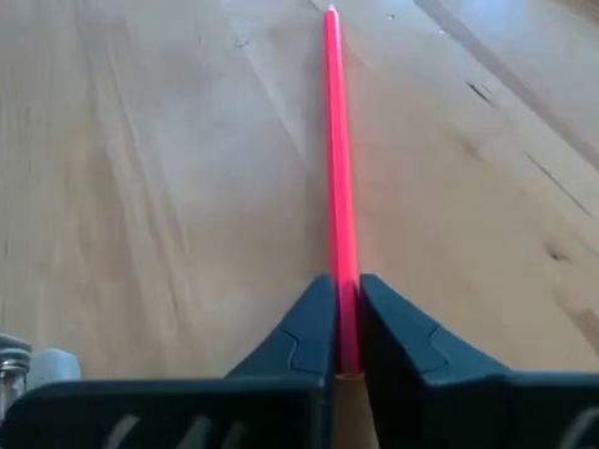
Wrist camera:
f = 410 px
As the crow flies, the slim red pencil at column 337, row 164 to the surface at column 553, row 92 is 0.06 m.
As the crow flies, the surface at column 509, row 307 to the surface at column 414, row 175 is 0.04 m.
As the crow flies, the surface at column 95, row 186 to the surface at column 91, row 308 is 0.03 m.
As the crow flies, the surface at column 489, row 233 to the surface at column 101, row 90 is 0.12 m.
